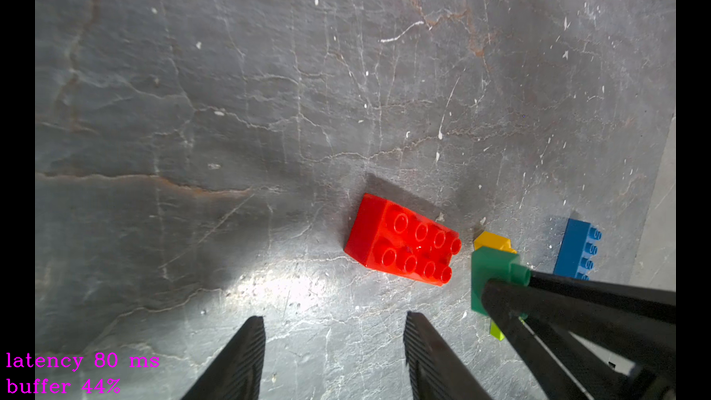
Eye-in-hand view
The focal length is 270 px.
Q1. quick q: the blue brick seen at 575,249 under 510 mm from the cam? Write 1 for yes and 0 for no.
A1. 1

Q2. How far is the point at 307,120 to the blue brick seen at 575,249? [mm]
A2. 335 mm.

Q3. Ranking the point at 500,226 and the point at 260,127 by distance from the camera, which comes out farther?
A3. The point at 500,226.

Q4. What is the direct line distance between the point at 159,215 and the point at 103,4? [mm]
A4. 64 mm.

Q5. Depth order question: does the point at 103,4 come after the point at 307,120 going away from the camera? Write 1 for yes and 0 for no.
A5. 0

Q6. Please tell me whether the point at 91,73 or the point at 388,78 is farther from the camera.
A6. The point at 388,78.

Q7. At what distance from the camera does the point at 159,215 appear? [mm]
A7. 90 mm.

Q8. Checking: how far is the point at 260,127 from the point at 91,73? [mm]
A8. 53 mm.

